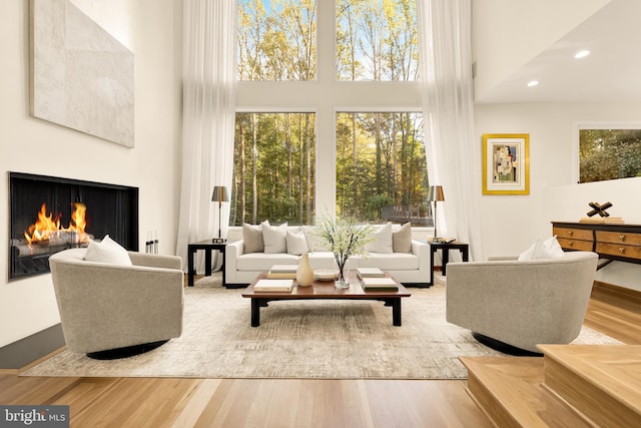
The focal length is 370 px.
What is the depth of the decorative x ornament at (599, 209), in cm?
402.7
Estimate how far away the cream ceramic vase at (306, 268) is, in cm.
319.9
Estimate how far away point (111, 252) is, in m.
2.447
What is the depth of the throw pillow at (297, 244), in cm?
467.6
